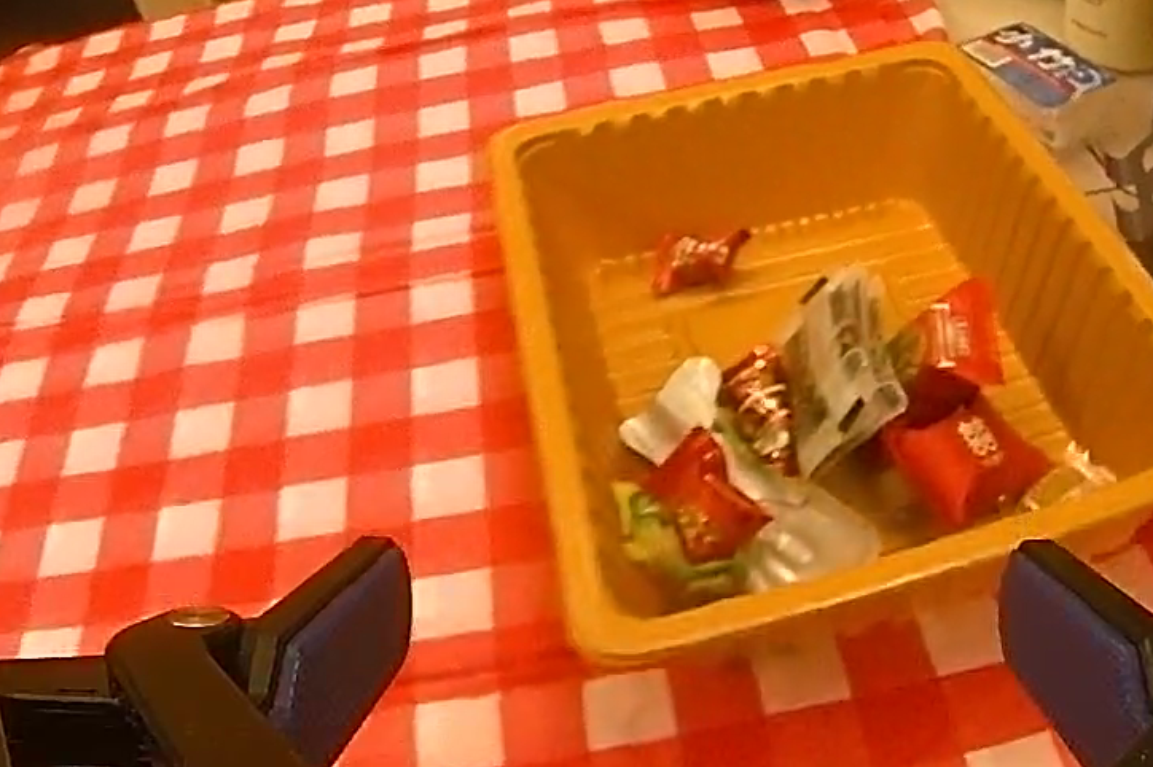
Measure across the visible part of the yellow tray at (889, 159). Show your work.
Actual size ≈ 21.0 cm
Edge pixels: (531, 403), (1150, 279)
Size in the image = √((1150 − 531)² + (403 − 279)²) = 631 px
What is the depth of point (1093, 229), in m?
0.410
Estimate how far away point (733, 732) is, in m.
0.340
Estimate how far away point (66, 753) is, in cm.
8.2
